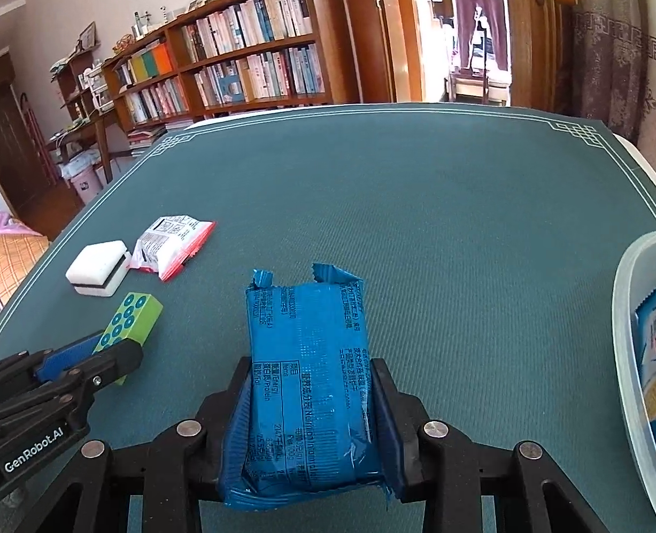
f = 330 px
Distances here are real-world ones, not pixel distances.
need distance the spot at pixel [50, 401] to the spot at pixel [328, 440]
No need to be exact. Somewhere around 5 in.
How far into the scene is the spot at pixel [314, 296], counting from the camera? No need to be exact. Depth: 5 in.
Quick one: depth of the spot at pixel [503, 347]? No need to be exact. It's 6 in away.
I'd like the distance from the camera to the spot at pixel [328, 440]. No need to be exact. 4 in, roughly.
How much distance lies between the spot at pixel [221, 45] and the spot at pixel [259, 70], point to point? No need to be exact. approx 10 in
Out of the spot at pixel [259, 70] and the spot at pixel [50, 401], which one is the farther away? That would be the spot at pixel [259, 70].
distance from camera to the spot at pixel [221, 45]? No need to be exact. 47 in.
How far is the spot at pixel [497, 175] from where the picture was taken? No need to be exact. 11 in.
